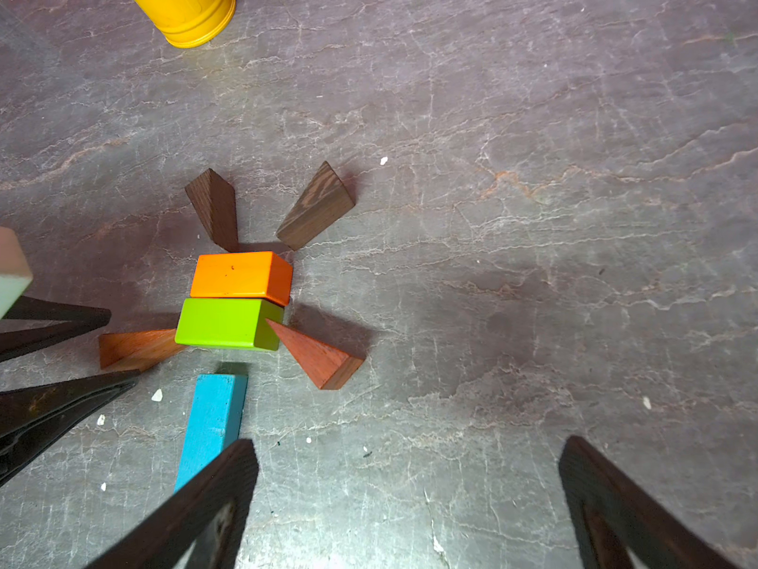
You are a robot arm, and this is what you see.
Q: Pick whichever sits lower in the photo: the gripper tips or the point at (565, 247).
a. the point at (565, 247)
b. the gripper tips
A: b. the gripper tips
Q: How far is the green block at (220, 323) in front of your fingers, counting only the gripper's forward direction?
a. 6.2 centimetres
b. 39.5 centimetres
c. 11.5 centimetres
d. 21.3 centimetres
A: c. 11.5 centimetres
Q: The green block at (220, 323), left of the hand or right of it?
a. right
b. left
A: b. left
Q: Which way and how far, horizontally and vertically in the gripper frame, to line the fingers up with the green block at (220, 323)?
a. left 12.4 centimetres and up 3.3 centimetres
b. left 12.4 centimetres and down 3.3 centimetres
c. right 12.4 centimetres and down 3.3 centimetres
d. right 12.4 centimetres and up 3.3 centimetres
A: b. left 12.4 centimetres and down 3.3 centimetres
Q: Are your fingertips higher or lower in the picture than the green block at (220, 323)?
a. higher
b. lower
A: b. lower
